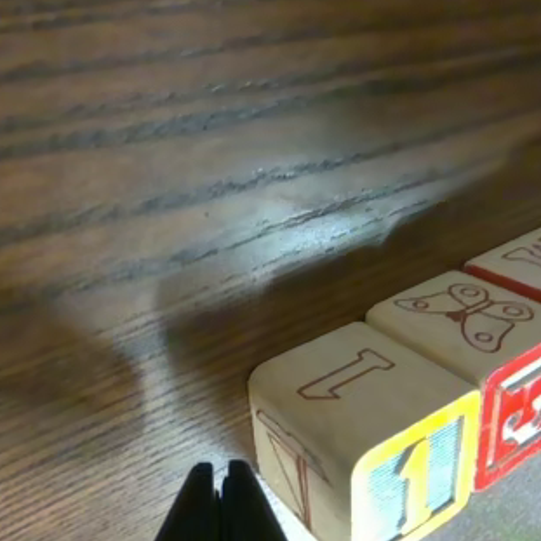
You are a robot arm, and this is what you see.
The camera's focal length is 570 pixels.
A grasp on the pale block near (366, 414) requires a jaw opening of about 4.4 cm.
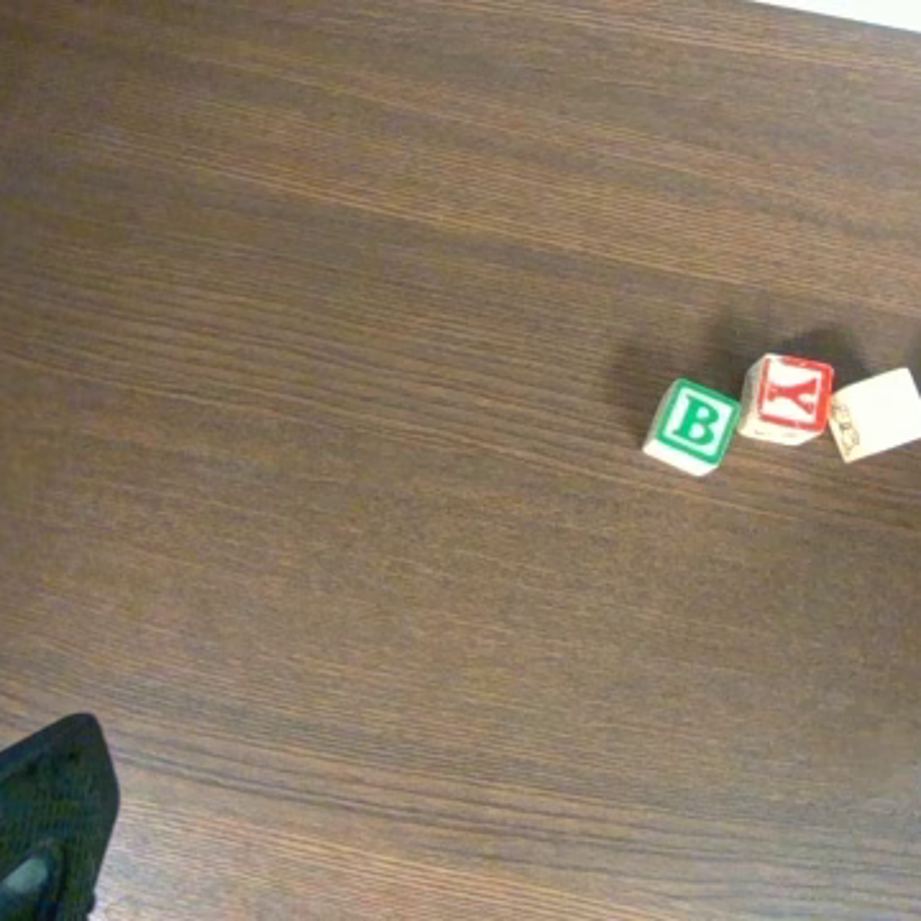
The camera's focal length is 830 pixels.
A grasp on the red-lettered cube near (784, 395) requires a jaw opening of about 3.6 cm.
